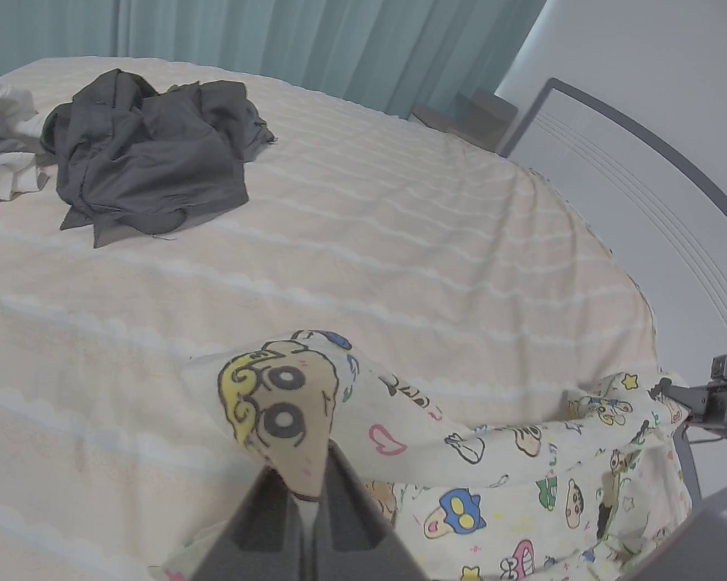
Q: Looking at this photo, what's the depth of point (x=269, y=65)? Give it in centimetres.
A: 98.0 centimetres
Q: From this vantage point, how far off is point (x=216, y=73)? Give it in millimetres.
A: 675 millimetres
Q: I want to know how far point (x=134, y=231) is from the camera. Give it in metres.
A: 0.228 metres
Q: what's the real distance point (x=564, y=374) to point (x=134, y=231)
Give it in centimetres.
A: 56.9 centimetres
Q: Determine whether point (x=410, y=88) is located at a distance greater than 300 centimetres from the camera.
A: No
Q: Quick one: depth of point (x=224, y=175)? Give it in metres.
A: 0.291 metres
